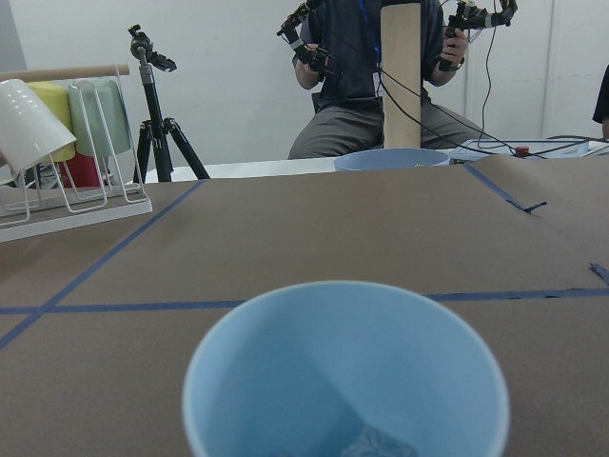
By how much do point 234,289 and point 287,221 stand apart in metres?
0.15

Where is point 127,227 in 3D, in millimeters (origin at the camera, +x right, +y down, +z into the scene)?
(-201, -5, 502)

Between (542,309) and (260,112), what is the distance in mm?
2340

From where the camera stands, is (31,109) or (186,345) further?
(31,109)

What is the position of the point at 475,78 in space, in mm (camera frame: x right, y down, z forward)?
(909, -815, 2362)

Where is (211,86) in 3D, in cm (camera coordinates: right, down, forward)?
(-51.2, -79.6, 243.0)

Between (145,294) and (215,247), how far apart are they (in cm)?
9.7

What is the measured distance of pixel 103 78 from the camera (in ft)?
1.77

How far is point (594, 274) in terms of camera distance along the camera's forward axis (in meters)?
0.31

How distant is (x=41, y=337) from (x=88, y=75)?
35.5 cm

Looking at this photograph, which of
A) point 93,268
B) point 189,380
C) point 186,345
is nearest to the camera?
point 189,380

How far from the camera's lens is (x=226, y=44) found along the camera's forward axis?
2.35 metres

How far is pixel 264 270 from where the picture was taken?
363mm

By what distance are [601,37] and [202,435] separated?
284.6 cm

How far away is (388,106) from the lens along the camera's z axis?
1.21 metres

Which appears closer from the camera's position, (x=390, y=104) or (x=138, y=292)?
(x=138, y=292)

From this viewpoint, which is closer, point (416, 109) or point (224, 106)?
point (416, 109)

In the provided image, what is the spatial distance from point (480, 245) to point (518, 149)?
0.74 m

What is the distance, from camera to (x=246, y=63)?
2.38m

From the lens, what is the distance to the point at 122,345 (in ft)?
0.91

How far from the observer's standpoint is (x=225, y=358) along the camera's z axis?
0.14m

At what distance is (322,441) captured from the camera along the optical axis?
0.18 metres

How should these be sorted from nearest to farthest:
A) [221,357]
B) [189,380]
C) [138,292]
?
[189,380] → [221,357] → [138,292]
